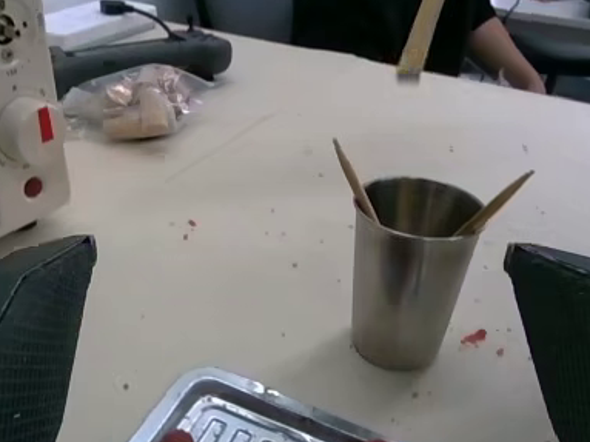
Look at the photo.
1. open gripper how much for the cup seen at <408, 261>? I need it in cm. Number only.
5.1
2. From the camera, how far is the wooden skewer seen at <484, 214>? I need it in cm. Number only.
27.2
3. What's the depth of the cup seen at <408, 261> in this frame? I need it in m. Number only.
0.273
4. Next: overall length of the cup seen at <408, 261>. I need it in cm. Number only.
9.7
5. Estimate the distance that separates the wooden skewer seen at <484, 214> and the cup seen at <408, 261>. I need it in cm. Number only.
4.0
